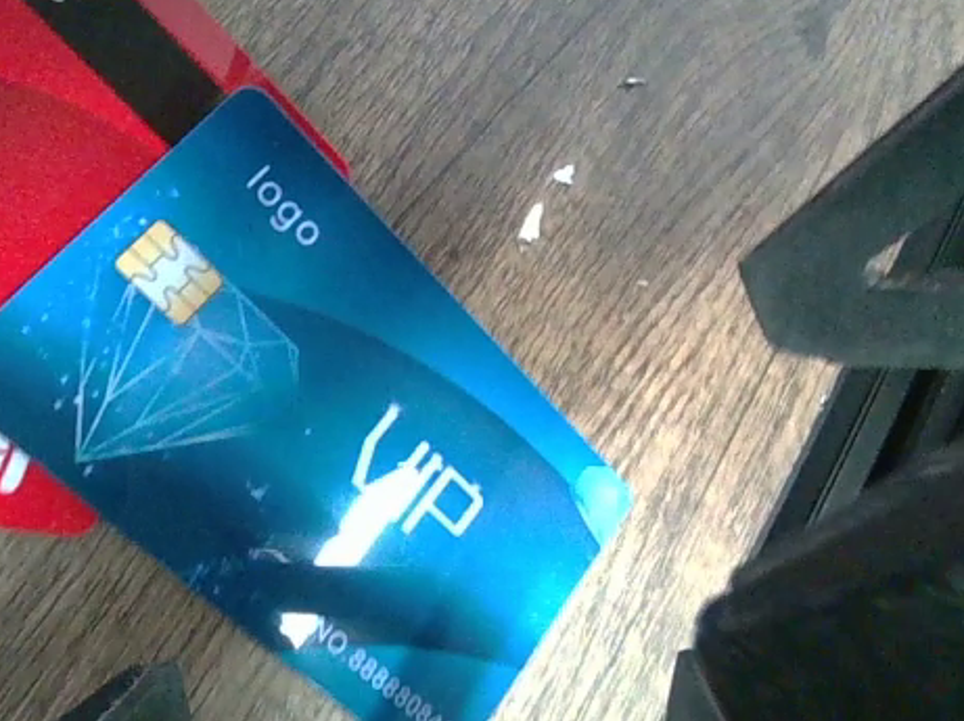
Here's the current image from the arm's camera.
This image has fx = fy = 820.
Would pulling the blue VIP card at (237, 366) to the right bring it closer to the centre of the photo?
Yes

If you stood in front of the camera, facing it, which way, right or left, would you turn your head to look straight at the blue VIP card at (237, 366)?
Right

